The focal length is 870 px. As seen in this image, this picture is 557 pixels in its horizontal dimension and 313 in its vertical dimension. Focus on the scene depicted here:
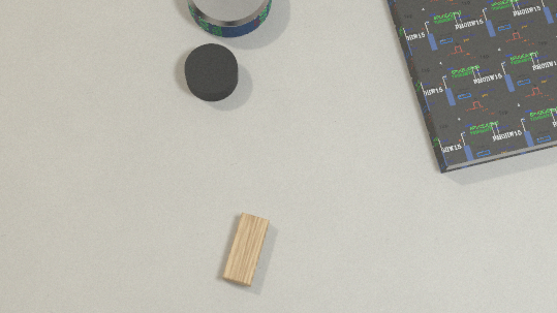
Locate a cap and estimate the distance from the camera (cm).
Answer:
(211, 72), 83.6 cm

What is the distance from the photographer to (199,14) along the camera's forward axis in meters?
0.843

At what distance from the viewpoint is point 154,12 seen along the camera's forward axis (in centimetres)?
87.8

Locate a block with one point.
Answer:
[246,249]

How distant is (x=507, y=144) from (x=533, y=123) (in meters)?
0.032

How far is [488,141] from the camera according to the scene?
819 millimetres

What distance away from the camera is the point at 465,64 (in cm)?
84.0

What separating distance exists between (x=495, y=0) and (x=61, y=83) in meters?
0.434

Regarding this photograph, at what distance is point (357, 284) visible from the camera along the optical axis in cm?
80.6

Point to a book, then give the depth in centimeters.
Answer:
[490,42], 84.6 centimeters

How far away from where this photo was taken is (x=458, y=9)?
2.806 ft

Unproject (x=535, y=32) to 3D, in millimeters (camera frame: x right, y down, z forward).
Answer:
(247, -119, 850)

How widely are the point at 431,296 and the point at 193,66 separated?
31.1cm

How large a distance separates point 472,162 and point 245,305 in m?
0.253

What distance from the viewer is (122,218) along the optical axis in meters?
0.818

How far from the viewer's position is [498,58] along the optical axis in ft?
2.762

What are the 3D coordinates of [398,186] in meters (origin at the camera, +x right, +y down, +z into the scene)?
(0.113, 0.028, 0.832)
